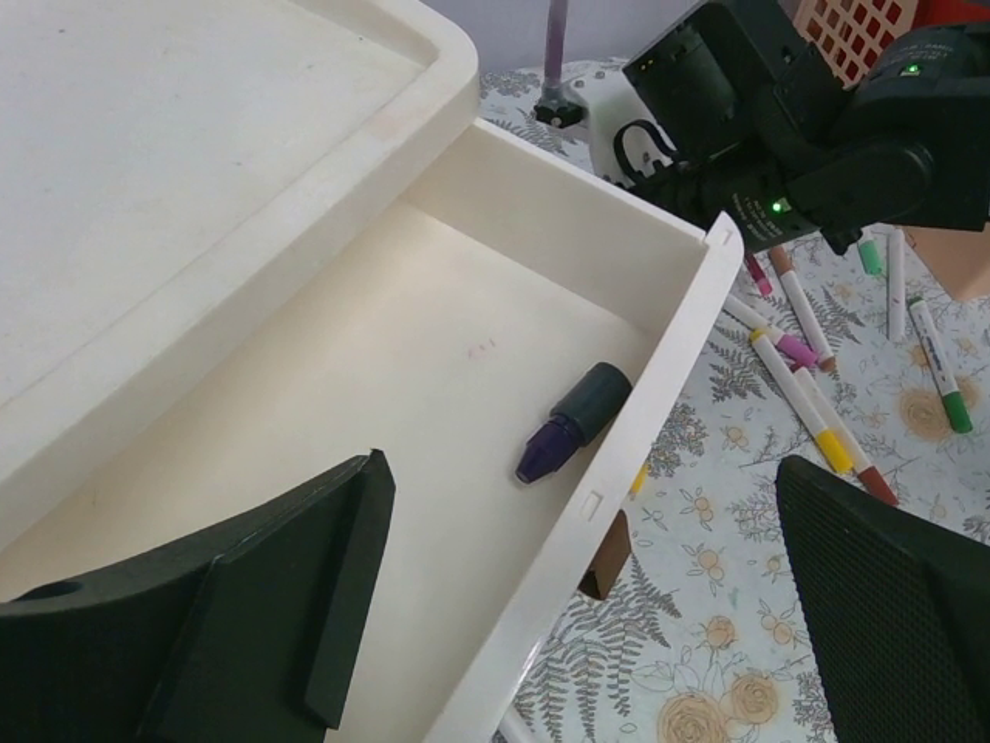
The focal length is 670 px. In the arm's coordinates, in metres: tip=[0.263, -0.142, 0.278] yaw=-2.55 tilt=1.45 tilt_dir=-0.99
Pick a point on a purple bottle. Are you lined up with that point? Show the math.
Purple bottle: pixel (593, 401)
Where the gripper would land if it went straight down: (560, 534)
Offset right in the picture ~ 0.015 m
Offset up in the picture ~ 0.071 m
Picture right, in the arm's axes = (cos(yaw), sin(yaw)) = (cos(-2.55), sin(-2.55)) = (-0.830, -0.558)
Picture up, in the arm's axes = (-sin(yaw), cos(yaw)) = (0.558, -0.830)
Move = offset right * picture right + offset up * picture up = 0.015 * (-0.830, -0.558) + 0.071 * (0.558, -0.830) = (0.027, -0.067) m
Goal = tip + move = (0.263, -0.142) + (0.027, -0.067) = (0.290, -0.209) m
Length of the move = sqrt(0.027**2 + (-0.067)**2) = 0.072 m
Lined up (within 0.02 m)? 0.072 >= 0.02, so no
